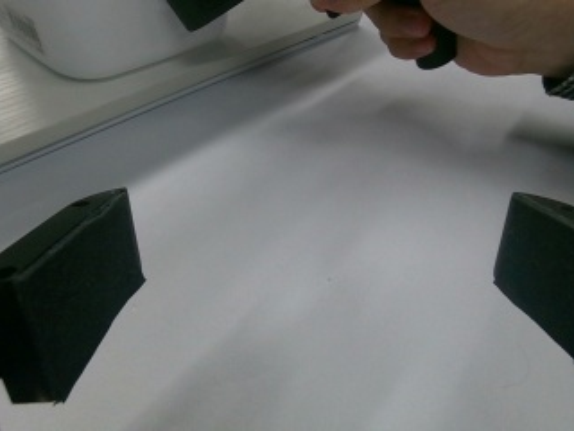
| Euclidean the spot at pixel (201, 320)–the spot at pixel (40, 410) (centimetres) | 5.5 |
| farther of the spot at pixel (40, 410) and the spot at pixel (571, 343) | spot at pixel (40, 410) |
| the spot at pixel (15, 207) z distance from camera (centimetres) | 17.1 |
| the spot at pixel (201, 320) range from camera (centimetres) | 14.7 |
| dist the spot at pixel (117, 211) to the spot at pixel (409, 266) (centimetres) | 13.3 |
